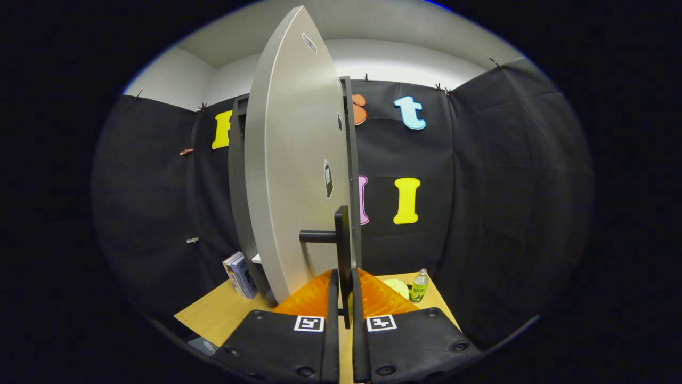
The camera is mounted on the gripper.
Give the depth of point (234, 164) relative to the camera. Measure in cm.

It's 43.5 centimetres away.

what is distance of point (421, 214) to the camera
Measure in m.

0.966 metres or so.

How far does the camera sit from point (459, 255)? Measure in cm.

Maybe 85.9 centimetres.

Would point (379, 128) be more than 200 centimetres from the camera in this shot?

no

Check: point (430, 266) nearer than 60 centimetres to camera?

no

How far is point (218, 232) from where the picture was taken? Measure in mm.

It's 905 millimetres away.

